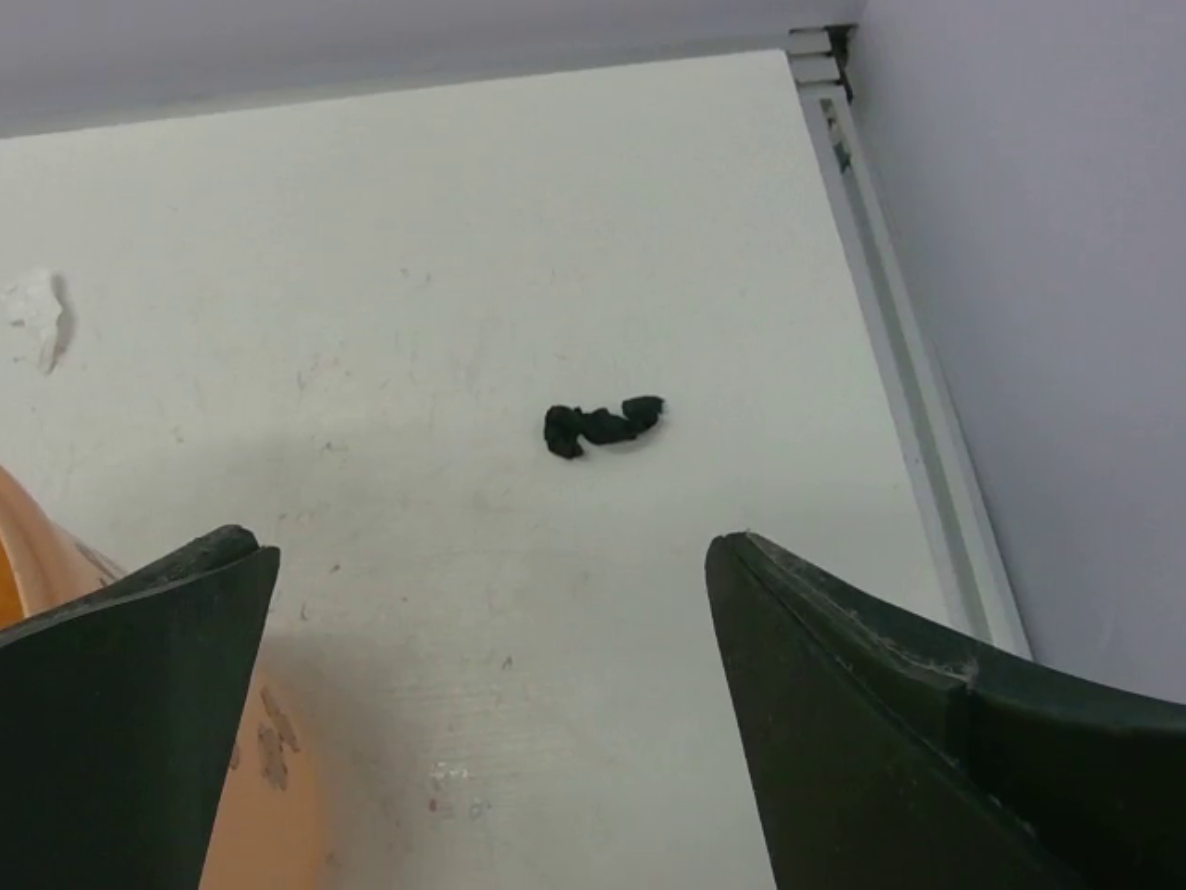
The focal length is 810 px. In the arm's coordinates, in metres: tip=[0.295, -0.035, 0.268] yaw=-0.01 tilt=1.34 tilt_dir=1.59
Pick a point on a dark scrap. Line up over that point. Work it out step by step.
Dark scrap: at (597, 425)
Going straight down, the gripper lands at: (555, 727)
Offset right in the image ≈ 0.028 m
Offset up in the image ≈ 0.155 m
Image right, in the arm's axes = (cos(yaw), sin(yaw)) = (cos(-0.01), sin(-0.01)) = (1.000, -0.010)
Image up, in the arm's axes = (-sin(yaw), cos(yaw)) = (0.010, 1.000)
Move = offset right × image right + offset up × image up = 0.028 × (1.000, -0.010) + 0.155 × (0.010, 1.000) = (0.030, 0.155) m
New position = tip + move = (0.295, -0.035) + (0.030, 0.155) = (0.325, 0.120) m
Length of the move = √(0.030² + 0.155²) = 0.158 m
Lined up to begin with (within 0.02 m)? 0.158 ≥ 0.02, so no
